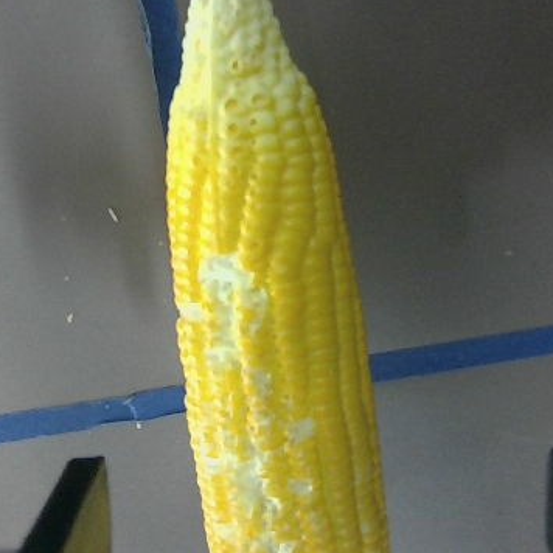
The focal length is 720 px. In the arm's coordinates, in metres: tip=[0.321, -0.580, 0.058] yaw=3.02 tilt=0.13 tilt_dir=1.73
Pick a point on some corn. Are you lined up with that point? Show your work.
Corn: pixel (281, 418)
Going straight down, the gripper lands at: (314, 424)
Error right in the image ≈ -0.008 m
Error up in the image ≈ 0.002 m
Image right, in the arm's axes = (cos(yaw), sin(yaw)) = (cos(3.02), sin(3.02)) = (-0.993, 0.121)
Image up, in the arm's axes = (-sin(yaw), cos(yaw)) = (-0.121, -0.993)
Move = error right · image right + error up · image up = -0.008 · (-0.993, 0.121) + 0.002 · (-0.121, -0.993) = (0.008, -0.003) m
Goal = tip + move = (0.321, -0.580) + (0.008, -0.003) = (0.329, -0.583) m
Distance to move = √(0.008² + (-0.003)²) = 0.009 m
Lined up (within 0.02 m)? 0.009 < 0.02, so yes
